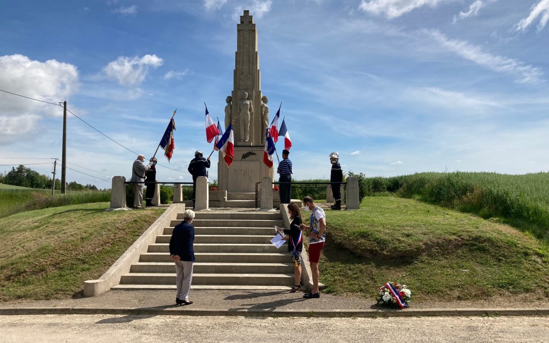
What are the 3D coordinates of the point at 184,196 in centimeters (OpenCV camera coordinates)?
(-479, 135, 2356)

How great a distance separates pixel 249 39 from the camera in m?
19.4

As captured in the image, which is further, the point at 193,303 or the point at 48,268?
the point at 48,268

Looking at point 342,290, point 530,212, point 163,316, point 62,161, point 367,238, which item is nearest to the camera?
point 163,316

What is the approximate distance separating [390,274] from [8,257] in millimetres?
8830

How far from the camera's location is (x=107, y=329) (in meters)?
6.76

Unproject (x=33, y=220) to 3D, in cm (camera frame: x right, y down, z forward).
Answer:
(-759, 153, 1396)

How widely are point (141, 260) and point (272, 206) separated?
4.55 metres

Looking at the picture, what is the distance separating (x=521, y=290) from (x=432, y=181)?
13.6 meters

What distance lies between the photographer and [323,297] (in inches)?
336

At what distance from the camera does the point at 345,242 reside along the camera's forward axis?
10477mm

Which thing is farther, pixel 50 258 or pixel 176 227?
pixel 50 258

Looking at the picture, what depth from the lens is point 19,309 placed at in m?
7.98

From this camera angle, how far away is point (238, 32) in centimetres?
1941

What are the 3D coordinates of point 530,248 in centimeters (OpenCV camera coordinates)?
(565, 171, 980)

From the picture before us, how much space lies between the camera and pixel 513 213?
44.3 feet

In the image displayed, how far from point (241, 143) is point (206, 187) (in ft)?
15.4

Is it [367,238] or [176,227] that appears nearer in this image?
[176,227]

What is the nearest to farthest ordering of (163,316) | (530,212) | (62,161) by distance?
(163,316) < (530,212) < (62,161)

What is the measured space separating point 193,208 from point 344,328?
8.45 m

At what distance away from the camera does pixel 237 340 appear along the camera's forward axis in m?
6.20

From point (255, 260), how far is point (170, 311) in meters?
3.25

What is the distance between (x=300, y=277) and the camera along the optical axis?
31.9ft
